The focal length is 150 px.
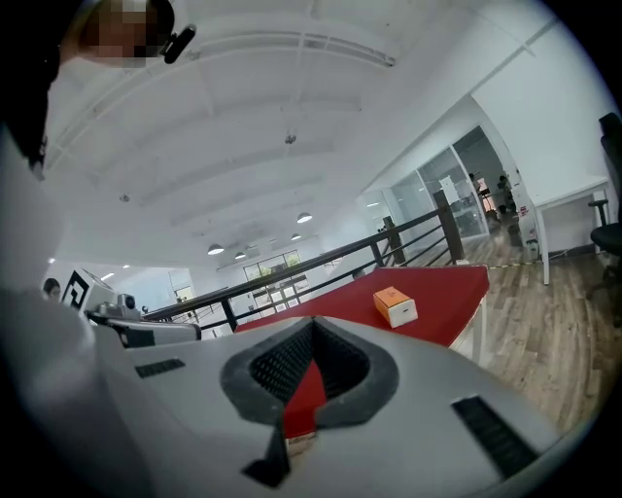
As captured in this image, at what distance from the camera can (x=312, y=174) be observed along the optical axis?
14.997 ft

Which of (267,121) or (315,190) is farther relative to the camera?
(315,190)

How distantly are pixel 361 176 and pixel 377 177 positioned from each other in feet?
1.60

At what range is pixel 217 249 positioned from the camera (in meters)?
4.16

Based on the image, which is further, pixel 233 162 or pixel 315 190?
pixel 315 190

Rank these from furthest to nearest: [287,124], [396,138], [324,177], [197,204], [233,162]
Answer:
[324,177] > [197,204] > [233,162] > [287,124] > [396,138]

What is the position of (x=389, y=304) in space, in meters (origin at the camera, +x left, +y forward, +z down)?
(-0.236, 0.399, 0.187)

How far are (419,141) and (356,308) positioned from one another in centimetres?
275.9

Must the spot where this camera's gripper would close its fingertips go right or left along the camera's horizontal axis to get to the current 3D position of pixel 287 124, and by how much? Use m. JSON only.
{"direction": "left", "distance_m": 0.516}

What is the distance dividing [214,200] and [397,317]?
5065 mm

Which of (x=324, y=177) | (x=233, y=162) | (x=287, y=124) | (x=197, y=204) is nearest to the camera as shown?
(x=287, y=124)

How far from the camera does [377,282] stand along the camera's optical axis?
0.86 m

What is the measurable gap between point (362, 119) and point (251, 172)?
2999mm

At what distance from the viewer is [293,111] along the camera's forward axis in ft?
7.32

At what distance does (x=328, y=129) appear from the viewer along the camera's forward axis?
296.4cm

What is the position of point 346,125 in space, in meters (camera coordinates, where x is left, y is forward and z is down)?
(-0.838, 2.962, -2.892)

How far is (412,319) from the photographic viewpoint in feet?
1.22

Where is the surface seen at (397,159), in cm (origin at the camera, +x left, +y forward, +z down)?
(-157.7, 227.5, -158.3)

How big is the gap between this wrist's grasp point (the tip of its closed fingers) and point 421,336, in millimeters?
398

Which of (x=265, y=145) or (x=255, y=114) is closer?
(x=255, y=114)

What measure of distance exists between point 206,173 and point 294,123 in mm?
2405

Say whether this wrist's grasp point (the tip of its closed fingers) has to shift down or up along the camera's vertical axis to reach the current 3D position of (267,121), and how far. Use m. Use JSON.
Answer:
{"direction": "up", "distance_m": 2.459}

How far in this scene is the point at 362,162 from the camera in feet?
10.07

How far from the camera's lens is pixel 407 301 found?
380 mm

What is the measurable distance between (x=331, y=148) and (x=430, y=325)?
14.574 feet

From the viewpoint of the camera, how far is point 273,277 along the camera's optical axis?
1119 millimetres

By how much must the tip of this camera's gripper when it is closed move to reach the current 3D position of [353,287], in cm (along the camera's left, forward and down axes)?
(-29.3, 86.9, 25.0)
